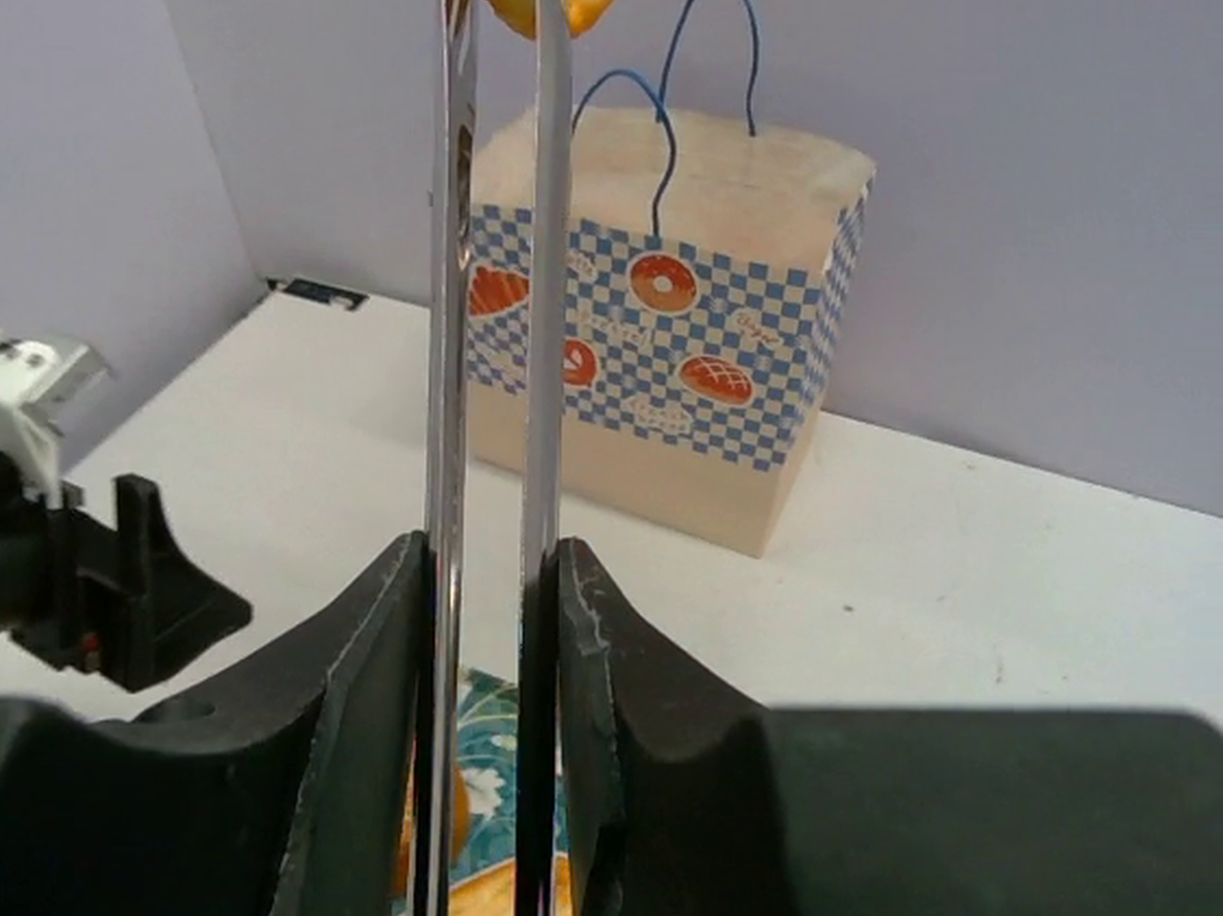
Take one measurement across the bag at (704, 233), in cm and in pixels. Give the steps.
Real size ≈ 39.4 cm
Endpoints: (639, 515), (755, 19)
Apparent size = √((755 − 639)² + (515 − 19)²) = 509 px
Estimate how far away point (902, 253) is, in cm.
69.1
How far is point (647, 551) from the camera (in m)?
0.716
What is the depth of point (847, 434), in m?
0.801
